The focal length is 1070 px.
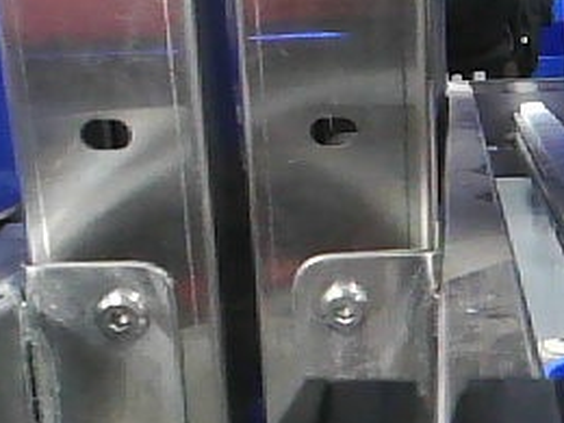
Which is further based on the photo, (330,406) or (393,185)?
(393,185)

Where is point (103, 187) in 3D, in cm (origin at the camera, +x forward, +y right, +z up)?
(28.8, -4.6, 0.7)

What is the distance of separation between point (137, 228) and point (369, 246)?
0.06 meters

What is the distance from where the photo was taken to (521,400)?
10.3cm

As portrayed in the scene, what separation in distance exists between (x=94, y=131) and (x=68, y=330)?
58 millimetres

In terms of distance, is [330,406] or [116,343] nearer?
[330,406]

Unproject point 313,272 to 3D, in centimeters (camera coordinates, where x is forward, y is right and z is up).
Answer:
(29.8, 0.9, -1.7)

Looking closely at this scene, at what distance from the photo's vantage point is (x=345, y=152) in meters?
0.29

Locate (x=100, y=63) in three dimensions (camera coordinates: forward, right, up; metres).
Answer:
(0.279, -0.046, 0.038)

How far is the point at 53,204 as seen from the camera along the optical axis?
0.965ft

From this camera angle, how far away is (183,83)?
0.28m

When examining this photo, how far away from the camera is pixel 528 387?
0.10 m

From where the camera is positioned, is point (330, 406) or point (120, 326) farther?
point (120, 326)

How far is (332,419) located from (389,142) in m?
0.18

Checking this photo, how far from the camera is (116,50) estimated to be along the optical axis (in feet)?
0.91

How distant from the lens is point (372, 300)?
0.984 ft

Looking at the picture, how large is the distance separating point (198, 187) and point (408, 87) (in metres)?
0.06

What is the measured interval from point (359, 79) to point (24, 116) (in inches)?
3.33

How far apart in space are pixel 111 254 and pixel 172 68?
0.05 m

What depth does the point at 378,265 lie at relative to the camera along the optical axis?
297 mm

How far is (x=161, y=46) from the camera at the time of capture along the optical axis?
0.27m
